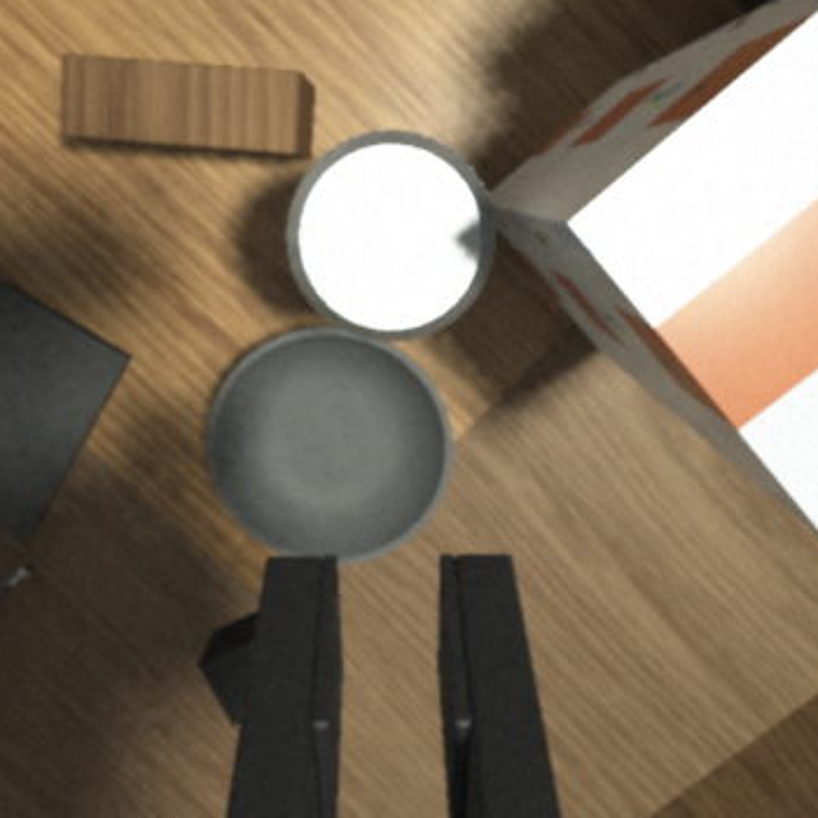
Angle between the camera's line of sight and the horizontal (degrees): 76 deg
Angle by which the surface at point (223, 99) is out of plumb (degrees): 90 deg
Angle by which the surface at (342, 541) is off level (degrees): 54 deg
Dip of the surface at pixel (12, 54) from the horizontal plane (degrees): 0 deg
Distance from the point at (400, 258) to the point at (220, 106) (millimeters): 111 mm
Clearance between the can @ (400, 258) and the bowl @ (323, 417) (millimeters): 16 mm
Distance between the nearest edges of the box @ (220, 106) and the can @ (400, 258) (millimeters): 14 mm
